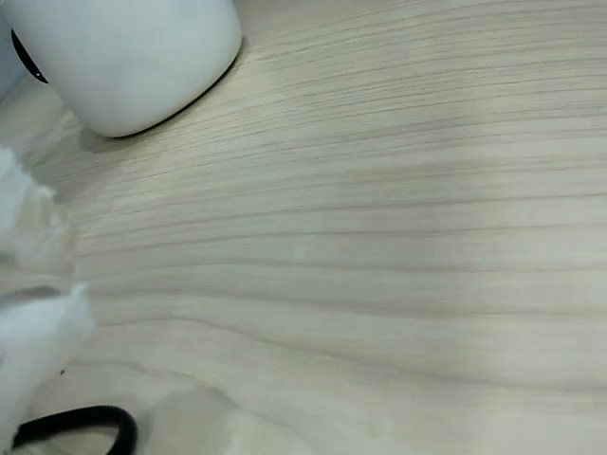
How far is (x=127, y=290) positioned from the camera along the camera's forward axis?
141 mm

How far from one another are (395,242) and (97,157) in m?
0.154

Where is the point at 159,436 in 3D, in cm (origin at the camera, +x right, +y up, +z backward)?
(-3.4, -4.0, -10.3)

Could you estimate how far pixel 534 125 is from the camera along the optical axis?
12.0cm

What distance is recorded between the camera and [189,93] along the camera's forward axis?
0.648 feet

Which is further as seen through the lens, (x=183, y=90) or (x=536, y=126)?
(x=183, y=90)

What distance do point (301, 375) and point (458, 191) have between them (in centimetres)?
5.0

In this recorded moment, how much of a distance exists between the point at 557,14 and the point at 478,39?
0.096 ft

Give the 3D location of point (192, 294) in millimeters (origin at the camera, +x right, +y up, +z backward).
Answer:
(-32, -13, -129)

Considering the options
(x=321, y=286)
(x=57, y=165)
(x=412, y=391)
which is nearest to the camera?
(x=412, y=391)

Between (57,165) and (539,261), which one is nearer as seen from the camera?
(539,261)

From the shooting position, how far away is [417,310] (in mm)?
100

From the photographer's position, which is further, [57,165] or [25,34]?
[57,165]

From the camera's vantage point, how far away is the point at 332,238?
122 mm

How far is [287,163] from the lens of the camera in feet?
0.488

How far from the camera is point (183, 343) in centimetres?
11.9

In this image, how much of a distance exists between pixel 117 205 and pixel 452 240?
11.8 cm

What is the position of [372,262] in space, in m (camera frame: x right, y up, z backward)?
(0.008, -0.004, -0.112)

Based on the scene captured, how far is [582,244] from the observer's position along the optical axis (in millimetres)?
93

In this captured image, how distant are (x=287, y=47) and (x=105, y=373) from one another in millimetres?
141

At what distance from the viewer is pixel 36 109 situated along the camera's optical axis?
348 mm

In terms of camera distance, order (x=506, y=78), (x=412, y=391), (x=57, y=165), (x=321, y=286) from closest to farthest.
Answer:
(x=412, y=391)
(x=321, y=286)
(x=506, y=78)
(x=57, y=165)

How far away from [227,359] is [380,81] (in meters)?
0.093
